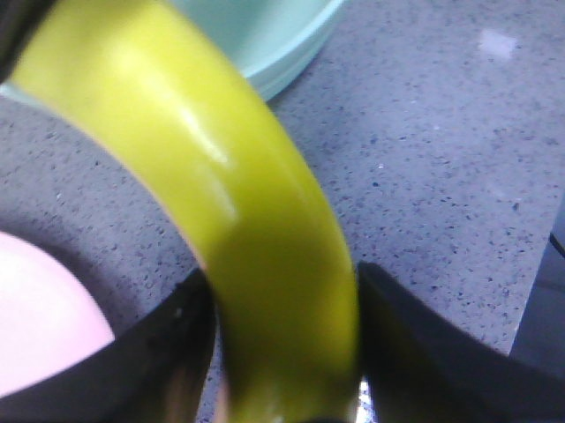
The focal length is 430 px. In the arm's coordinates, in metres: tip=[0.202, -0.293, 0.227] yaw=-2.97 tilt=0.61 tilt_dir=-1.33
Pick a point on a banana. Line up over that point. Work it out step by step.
Banana: pixel (128, 70)
Spot straight below the gripper: (281, 317)
Error right in the image ~ -0.030 m
Error up in the image ~ 0.047 m
Image right, in the arm's axes = (cos(yaw), sin(yaw)) = (cos(-2.97), sin(-2.97)) = (-0.985, -0.171)
Image up, in the arm's axes = (-sin(yaw), cos(yaw)) = (0.171, -0.985)
Move = error right * image right + error up * image up = -0.030 * (-0.985, -0.171) + 0.047 * (0.171, -0.985) = (0.038, -0.041) m
New position = tip + move = (0.202, -0.293) + (0.038, -0.041) = (0.240, -0.334) m
Distance to move = sqrt(0.038**2 + (-0.041)**2) = 0.056 m
Lined up before moving (within 0.02 m)? 0.056 >= 0.02, so no
